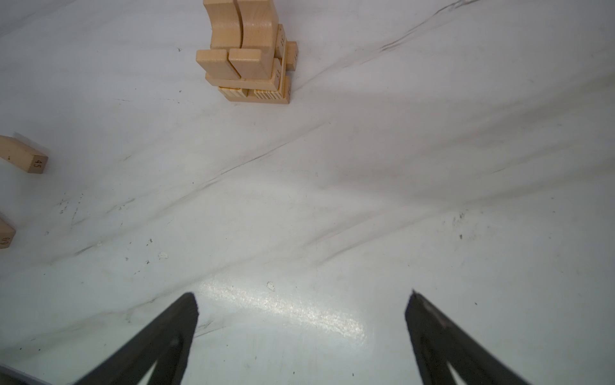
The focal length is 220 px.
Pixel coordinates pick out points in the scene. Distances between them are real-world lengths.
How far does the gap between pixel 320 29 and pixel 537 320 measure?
347 mm

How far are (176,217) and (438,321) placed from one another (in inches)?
10.80

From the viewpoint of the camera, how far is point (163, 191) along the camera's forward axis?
0.27m

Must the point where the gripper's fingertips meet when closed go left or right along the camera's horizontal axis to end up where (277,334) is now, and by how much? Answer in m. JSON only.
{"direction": "left", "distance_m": 0.023}

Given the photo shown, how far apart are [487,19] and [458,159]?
0.458ft

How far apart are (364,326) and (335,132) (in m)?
0.19

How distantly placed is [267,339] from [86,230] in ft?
0.88

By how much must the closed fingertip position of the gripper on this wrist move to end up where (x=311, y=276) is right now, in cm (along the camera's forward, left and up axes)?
(13.7, -1.3, -4.4)

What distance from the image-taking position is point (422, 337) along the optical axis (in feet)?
0.27

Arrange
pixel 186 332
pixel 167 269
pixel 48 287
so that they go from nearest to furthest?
1. pixel 186 332
2. pixel 167 269
3. pixel 48 287

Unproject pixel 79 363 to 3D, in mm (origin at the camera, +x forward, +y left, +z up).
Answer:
(269, 275, -213)

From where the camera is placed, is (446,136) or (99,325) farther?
(99,325)

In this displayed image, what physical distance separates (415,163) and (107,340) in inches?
16.16

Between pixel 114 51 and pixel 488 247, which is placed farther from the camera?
pixel 114 51

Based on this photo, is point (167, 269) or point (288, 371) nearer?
point (288, 371)

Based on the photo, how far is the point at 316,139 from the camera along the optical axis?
0.792 ft

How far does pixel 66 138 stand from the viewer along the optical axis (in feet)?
0.98

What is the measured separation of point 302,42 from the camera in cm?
25.3

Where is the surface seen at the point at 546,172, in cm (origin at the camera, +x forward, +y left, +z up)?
(20.3, -23.2, 0.9)

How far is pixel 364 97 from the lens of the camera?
236mm

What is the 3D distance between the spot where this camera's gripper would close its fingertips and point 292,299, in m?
0.15

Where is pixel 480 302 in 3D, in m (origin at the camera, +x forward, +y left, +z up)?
(0.204, -0.171, -0.106)

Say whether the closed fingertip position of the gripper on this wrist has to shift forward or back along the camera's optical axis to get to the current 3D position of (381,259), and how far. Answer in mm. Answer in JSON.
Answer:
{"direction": "forward", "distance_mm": 126}

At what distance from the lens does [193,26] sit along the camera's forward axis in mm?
279

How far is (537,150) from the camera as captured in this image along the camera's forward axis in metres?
0.20

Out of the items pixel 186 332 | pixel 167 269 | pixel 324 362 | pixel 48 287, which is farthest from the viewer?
pixel 48 287

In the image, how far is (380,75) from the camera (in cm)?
23.5
